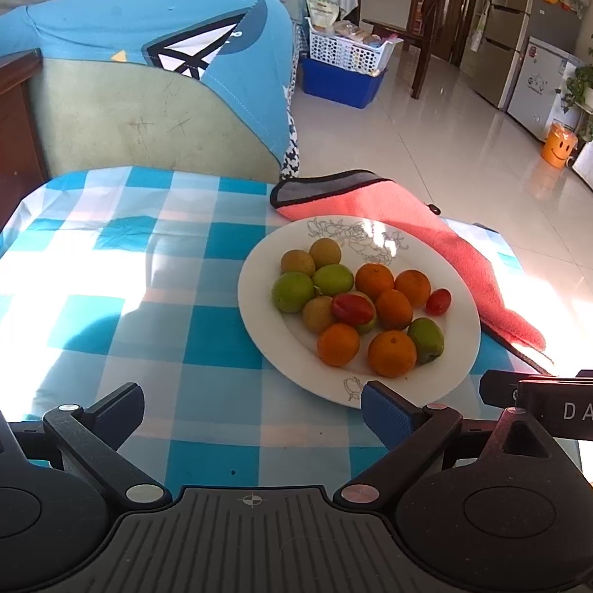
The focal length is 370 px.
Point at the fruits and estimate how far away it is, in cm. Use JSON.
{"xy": [357, 303], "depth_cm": 24.2}
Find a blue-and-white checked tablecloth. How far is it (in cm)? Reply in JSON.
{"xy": [135, 303], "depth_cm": 28.9}
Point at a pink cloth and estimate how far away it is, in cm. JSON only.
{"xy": [440, 224], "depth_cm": 34.6}
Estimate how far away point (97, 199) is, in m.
0.392
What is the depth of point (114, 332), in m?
0.267
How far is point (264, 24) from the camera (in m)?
0.297
